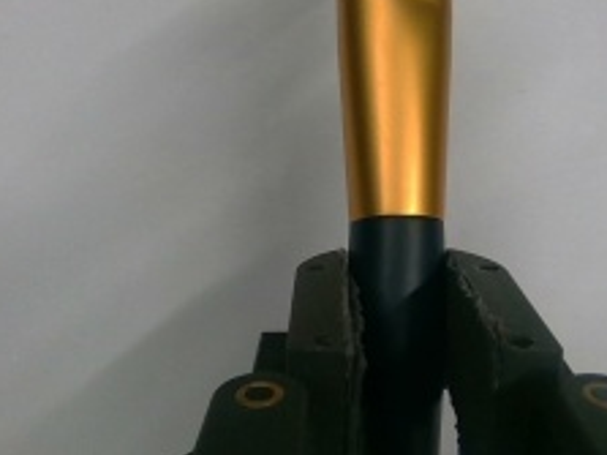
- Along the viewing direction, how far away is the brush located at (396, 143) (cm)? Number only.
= 9.1
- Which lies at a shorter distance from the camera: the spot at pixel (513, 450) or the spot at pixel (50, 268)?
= spot at pixel (513, 450)
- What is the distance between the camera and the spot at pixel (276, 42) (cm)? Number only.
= 16.9
